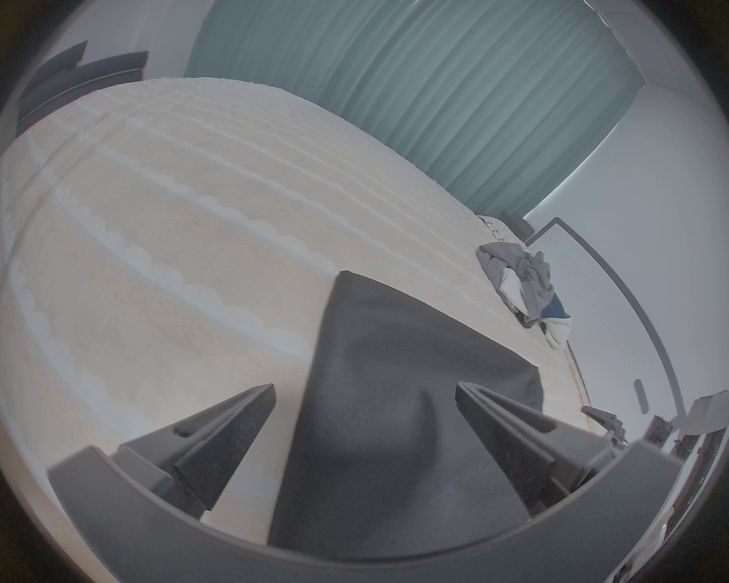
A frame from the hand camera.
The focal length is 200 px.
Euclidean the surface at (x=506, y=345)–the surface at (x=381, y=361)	11 in
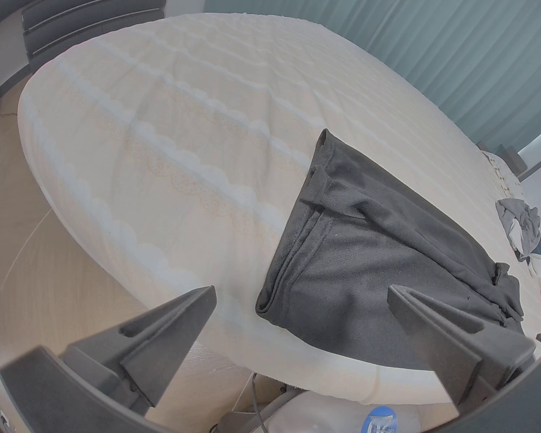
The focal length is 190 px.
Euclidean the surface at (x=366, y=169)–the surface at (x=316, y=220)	4 in
